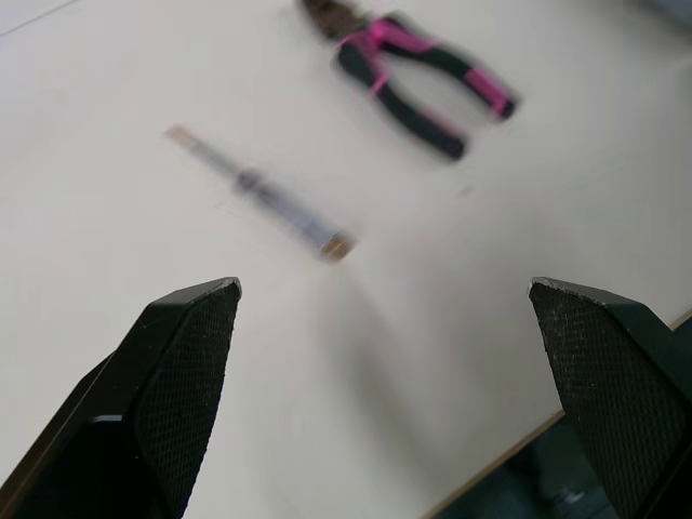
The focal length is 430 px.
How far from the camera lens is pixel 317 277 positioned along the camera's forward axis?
0.198m

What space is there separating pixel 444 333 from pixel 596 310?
0.359ft

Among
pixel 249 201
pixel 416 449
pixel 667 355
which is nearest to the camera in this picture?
pixel 667 355

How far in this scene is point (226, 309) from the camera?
92 millimetres

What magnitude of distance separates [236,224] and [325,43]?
0.418 feet

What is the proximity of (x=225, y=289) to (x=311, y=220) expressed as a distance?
0.120 meters

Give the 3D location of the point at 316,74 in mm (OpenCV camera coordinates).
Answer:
(-19, -105, 247)

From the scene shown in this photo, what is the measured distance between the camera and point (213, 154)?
0.754 ft

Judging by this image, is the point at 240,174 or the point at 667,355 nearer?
the point at 667,355

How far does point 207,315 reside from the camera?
80 mm

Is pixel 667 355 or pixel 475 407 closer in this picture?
pixel 667 355

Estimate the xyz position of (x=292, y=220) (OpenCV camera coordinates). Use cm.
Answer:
(-2.7, -1.7, 20.8)

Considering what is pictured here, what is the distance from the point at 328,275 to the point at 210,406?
12.0cm

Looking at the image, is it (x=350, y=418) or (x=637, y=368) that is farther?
(x=350, y=418)

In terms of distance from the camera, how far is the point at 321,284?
0.645ft

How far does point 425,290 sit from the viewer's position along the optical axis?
0.192 meters

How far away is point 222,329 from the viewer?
8.9cm

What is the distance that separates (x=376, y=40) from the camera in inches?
9.53

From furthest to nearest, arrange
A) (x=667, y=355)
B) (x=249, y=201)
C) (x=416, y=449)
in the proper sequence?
1. (x=249, y=201)
2. (x=416, y=449)
3. (x=667, y=355)

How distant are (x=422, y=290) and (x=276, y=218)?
79mm

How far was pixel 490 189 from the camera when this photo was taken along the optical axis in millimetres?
209

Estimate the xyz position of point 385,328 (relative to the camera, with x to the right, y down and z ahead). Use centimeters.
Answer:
(1.6, 3.2, 18.7)

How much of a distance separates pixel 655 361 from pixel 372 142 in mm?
183
